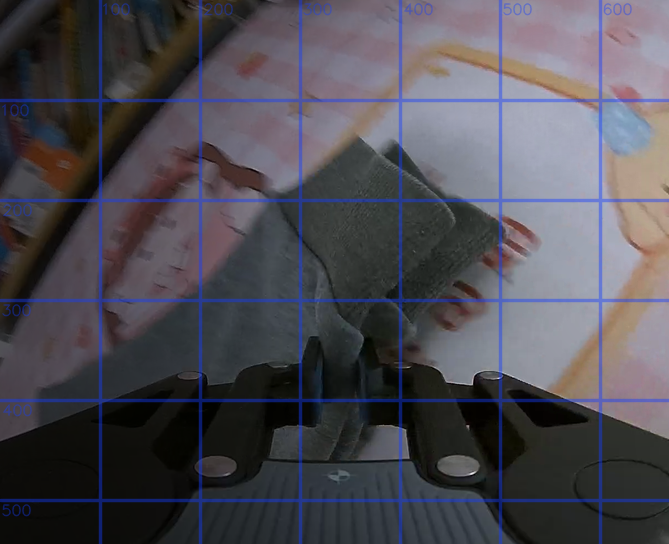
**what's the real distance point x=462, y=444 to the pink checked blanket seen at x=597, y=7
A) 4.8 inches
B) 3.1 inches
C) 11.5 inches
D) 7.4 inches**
C

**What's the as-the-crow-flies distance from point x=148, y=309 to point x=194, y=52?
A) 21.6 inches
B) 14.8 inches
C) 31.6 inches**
B

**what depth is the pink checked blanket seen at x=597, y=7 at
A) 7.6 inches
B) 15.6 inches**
A

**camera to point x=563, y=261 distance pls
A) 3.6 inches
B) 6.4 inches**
B

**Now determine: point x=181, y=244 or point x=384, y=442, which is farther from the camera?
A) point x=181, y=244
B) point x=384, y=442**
A

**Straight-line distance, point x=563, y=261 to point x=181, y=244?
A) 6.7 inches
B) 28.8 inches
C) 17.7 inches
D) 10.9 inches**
D

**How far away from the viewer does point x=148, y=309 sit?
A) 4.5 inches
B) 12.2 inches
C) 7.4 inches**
B

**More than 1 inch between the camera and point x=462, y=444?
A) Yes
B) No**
A

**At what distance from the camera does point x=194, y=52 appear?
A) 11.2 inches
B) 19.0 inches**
B

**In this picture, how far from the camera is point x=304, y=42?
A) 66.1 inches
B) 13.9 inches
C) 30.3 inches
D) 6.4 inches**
B

